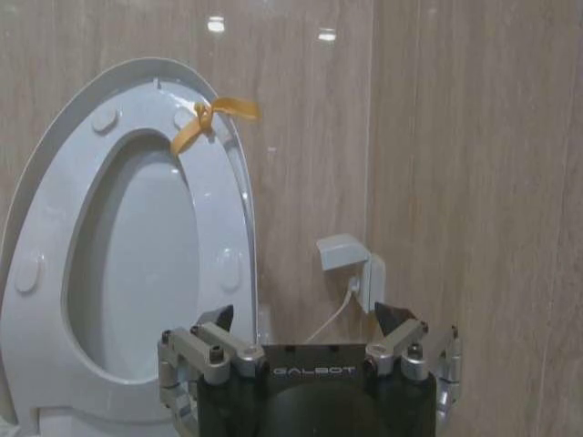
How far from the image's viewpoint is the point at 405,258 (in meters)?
0.595

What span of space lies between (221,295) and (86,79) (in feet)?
2.030

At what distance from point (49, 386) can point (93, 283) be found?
0.124m

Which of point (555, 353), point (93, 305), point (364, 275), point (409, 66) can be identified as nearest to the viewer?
point (555, 353)

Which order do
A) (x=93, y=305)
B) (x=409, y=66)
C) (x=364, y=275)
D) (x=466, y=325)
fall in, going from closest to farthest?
(x=466, y=325) → (x=93, y=305) → (x=409, y=66) → (x=364, y=275)

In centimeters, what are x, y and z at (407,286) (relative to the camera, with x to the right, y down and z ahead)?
(22.6, 9.7, 58.9)

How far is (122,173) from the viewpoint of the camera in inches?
19.63

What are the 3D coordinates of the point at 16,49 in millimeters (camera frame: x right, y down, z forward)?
(-682, -315, 713)

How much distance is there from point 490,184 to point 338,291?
0.452 m

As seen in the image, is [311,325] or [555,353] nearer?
[555,353]

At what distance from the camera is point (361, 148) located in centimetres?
77.4

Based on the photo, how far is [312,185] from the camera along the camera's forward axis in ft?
2.518

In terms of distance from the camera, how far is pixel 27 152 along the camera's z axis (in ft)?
2.372

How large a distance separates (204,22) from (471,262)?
728 mm

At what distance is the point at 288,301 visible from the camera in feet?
2.499

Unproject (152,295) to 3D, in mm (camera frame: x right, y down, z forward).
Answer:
(-244, 95, 500)

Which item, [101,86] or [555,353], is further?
[101,86]

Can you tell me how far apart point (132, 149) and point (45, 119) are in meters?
0.428

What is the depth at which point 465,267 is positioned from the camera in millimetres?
413

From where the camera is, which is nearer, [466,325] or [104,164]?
[466,325]

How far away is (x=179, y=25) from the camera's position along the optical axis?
747 millimetres

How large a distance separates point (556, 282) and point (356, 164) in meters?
0.524

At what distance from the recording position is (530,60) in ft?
1.030
